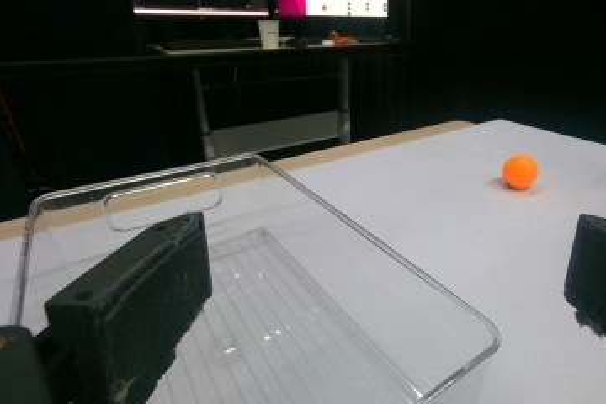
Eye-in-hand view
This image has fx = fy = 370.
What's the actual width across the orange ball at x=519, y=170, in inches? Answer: About 1.6 in
